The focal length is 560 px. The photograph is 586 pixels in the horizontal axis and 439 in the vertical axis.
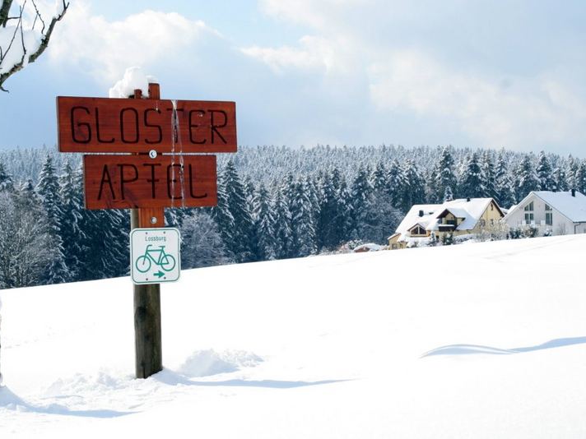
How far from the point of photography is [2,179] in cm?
4279

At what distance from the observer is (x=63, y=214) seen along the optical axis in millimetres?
43701

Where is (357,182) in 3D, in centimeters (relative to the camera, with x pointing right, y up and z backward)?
(878, 498, -7564)

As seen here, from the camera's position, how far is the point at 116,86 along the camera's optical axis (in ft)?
22.8

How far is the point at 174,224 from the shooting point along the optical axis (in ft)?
162

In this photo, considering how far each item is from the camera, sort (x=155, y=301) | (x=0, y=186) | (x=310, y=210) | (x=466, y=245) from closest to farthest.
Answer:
(x=155, y=301) → (x=466, y=245) → (x=0, y=186) → (x=310, y=210)

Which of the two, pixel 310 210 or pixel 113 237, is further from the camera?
pixel 310 210

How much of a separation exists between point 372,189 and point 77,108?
235 ft

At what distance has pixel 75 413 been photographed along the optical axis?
517cm

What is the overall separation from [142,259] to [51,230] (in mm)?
38373

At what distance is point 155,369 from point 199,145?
9.09 ft

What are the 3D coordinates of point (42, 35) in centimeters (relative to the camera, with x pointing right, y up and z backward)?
(-283, 208, -631)

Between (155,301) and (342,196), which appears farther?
(342,196)

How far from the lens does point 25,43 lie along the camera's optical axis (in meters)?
6.15

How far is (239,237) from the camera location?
60035mm

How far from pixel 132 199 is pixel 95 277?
137 ft

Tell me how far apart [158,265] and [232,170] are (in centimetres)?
5363

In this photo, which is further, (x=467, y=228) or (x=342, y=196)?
(x=342, y=196)

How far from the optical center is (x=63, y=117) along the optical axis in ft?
21.4

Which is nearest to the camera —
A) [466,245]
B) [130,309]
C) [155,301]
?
[155,301]

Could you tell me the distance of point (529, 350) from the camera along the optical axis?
595 centimetres

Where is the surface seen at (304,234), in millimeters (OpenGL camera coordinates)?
(1362, -1858, -68118)

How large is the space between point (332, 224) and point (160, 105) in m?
67.1
